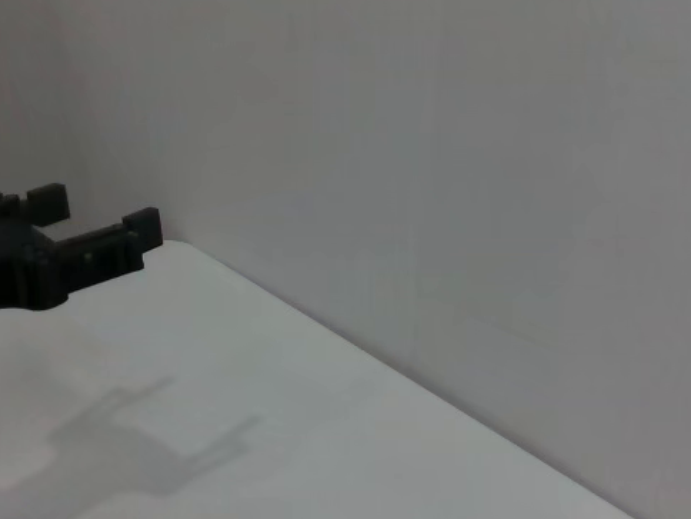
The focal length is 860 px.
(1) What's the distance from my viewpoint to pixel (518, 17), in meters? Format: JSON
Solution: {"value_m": 0.410}
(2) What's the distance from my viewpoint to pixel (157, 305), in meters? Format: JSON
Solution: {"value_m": 0.619}
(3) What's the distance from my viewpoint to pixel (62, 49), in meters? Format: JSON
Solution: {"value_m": 0.751}
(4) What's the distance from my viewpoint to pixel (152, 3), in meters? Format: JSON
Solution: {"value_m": 0.637}
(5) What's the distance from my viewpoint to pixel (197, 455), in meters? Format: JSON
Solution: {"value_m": 0.471}
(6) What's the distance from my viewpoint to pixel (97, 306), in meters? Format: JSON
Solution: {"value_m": 0.614}
